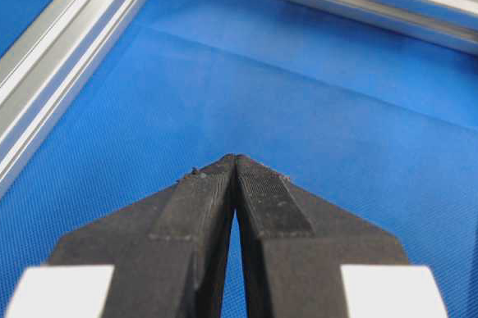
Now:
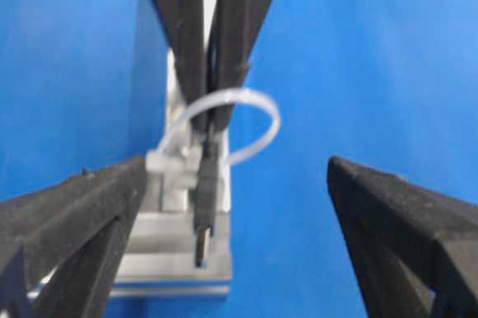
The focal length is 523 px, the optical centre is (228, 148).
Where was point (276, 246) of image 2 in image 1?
out of view
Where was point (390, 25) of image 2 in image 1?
out of view
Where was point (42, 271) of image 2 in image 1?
on the gripper
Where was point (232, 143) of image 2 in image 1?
out of view
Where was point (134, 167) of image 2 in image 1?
moved
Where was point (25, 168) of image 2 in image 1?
out of view
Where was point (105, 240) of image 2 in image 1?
on the gripper
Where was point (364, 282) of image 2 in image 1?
on the gripper
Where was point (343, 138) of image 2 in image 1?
out of view
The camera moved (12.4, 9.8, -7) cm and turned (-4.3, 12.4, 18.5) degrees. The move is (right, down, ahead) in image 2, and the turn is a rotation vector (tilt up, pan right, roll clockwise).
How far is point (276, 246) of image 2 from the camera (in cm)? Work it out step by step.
Match in image 1: out of view, so can't triangulate
Depth by eye ≈ 24.8 cm
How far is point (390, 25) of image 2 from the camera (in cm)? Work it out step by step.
Match in image 1: out of view, so can't triangulate
Depth by eye ≈ 33.1 cm
